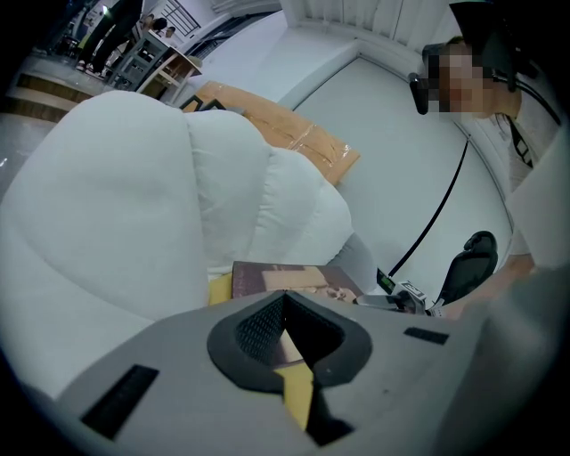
book in view: Yes.
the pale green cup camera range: No pale green cup visible.
the brown carton depth: 901mm.
camera range to pixel (183, 200): 120mm.
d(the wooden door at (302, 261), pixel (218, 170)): Not in this picture.
